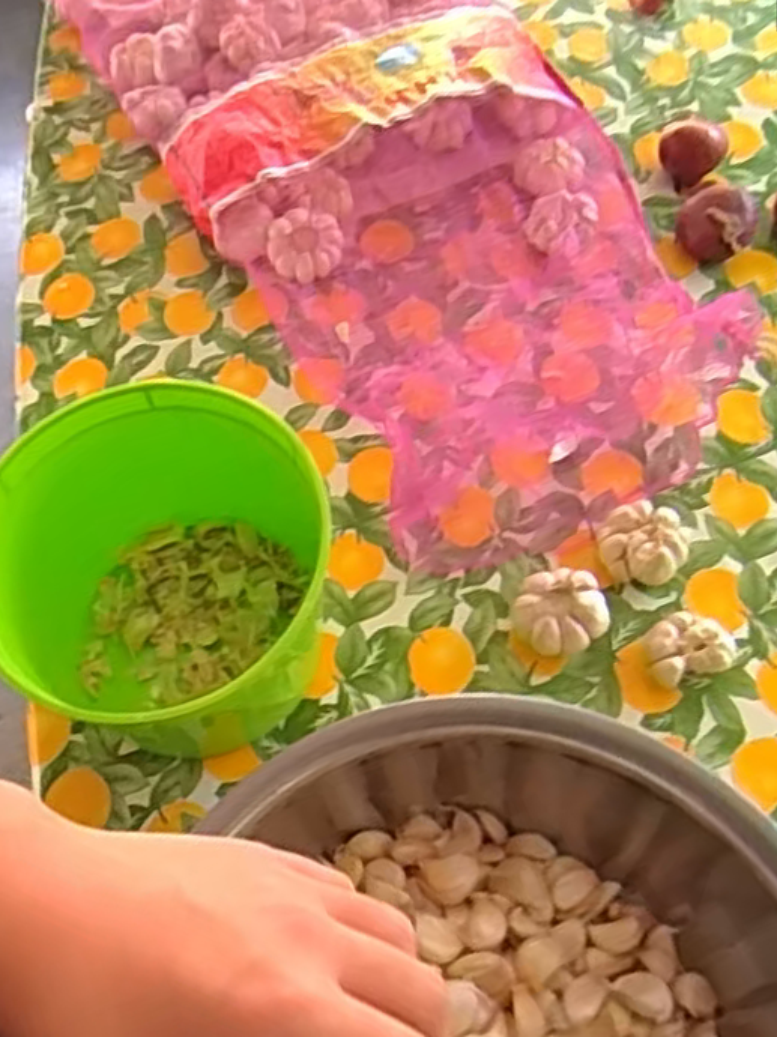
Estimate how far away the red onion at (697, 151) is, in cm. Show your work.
Edge pixels: (689, 118), (689, 190)
Actual size: about 6.3 cm
Apparent size = 190 - 118 = 72 px
Focal length: about 970 px
Distance from the camera = focal length * actual size / apparent size = 970 * 6.3 / 72 = 84.9 cm
